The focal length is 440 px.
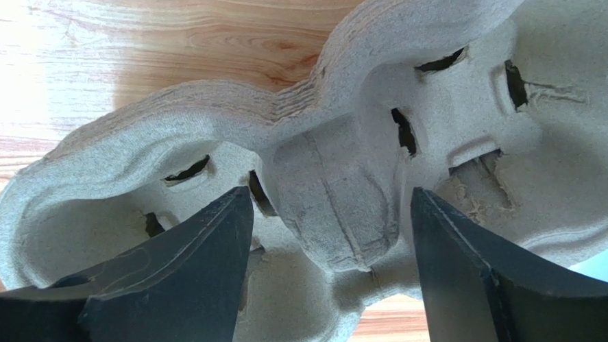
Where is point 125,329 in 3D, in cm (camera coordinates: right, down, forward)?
(-2.4, 2.2, 6.3)

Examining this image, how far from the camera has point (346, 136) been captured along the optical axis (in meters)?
0.126

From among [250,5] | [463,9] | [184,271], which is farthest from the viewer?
[250,5]

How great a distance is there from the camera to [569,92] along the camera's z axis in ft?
0.456

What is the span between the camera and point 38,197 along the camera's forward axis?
0.450 feet

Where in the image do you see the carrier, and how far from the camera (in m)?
(559, 55), 0.136 m

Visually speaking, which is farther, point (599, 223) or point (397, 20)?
point (599, 223)

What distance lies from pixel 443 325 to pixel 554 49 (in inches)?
3.78

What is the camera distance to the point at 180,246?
0.312ft

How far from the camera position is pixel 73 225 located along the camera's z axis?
0.152 m

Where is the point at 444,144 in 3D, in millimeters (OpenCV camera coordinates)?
(51, -10, 158)

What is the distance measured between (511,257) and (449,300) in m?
0.021

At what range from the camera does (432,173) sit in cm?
16.0

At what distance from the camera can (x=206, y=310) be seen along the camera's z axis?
100 millimetres

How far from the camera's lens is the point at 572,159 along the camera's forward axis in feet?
0.490

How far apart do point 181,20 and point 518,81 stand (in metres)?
0.131

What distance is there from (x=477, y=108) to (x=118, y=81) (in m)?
0.144

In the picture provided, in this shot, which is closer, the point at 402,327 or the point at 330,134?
the point at 330,134
